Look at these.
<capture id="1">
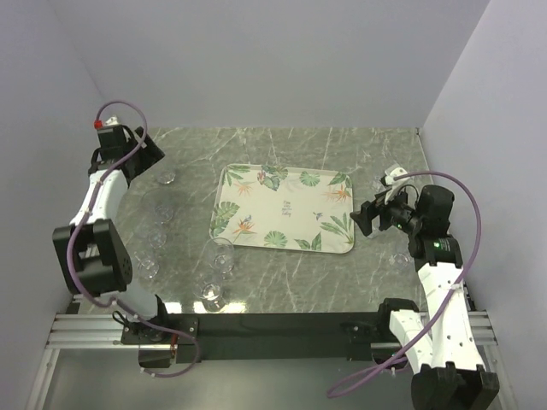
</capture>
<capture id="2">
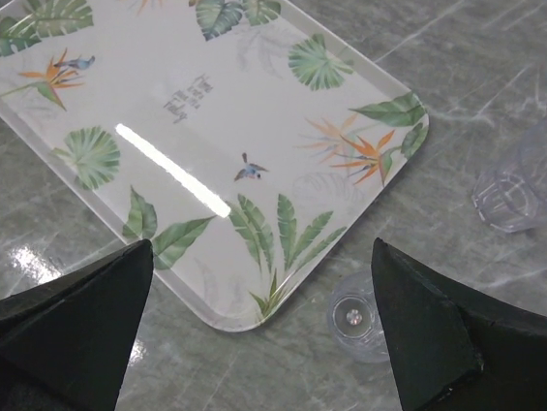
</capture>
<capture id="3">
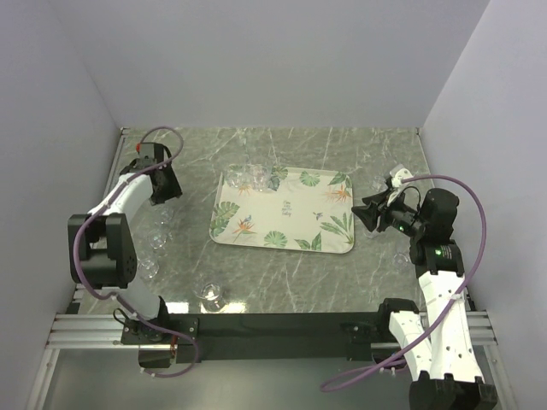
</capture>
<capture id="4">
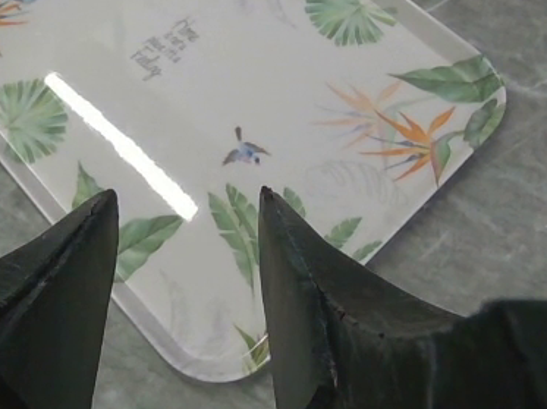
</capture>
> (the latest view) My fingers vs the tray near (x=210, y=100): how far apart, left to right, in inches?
Right: 0.3 inches
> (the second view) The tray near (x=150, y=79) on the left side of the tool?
Yes
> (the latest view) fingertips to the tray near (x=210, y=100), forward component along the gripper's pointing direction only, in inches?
8.2 inches
